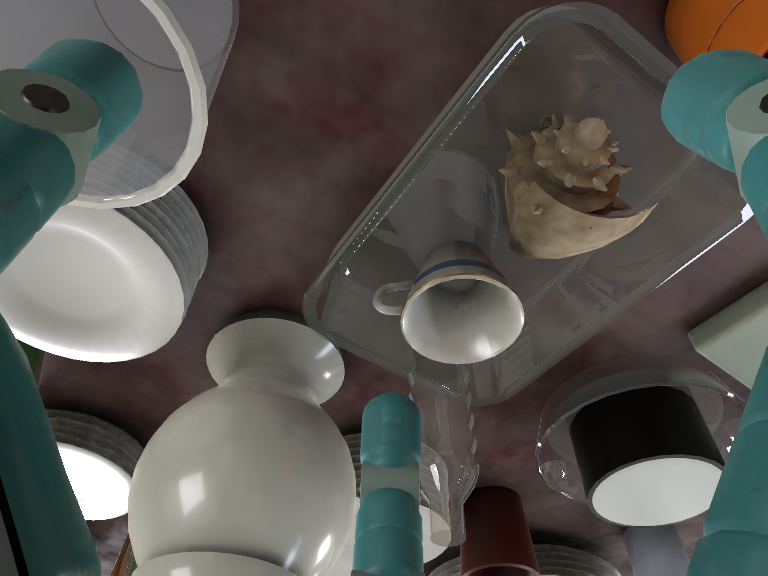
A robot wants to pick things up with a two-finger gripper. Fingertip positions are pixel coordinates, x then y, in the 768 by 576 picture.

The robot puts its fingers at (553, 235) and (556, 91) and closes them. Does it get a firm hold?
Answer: No

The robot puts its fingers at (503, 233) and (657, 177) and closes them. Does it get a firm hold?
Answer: Yes

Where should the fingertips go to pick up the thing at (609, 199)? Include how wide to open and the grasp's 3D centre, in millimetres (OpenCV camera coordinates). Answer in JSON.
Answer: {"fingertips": [[492, 223], [647, 164]], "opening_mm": 89, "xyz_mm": [104, -53, 328]}

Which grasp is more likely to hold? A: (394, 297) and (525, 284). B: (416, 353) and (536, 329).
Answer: A

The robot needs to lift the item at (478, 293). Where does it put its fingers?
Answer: [[394, 293], [524, 279]]

